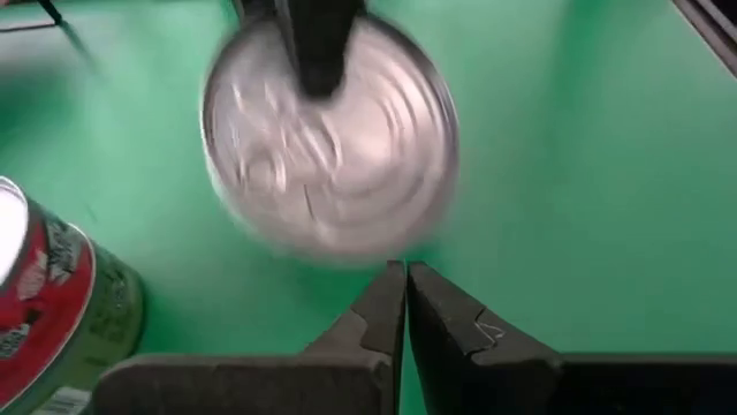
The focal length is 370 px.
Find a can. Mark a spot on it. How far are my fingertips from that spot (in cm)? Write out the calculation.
Where the fingertips would meet: pixel (406, 276), depth: about 11.0 cm
Can: pixel (334, 168), depth: about 11.8 cm
Ahead = object depth - fingertip depth = 11.8 - 11.0 = 0.8 cm
Right of the fingertips: about -2.2 cm
Down from the fingertips: about -3.2 cm
Straight-line distance = sqrt(ahead^2 + right^2 + down^2) = sqrt(0.8^2 + (-2.2)^2 + (-3.2)^2) = 4.0 cm
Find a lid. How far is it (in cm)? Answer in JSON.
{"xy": [14, 209], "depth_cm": 12.0}
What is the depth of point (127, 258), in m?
0.175
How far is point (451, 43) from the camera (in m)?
0.239
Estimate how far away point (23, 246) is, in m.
0.113
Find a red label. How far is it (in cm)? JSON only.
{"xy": [44, 293], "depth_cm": 11.6}
